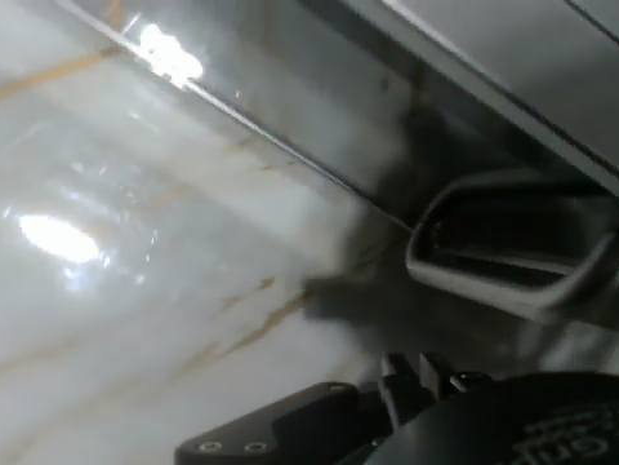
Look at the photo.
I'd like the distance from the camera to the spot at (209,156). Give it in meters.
0.381 m
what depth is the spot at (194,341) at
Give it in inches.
15.1 in
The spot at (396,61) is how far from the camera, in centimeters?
40.3 cm
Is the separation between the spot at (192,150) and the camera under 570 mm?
Yep
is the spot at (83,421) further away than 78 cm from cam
Nope
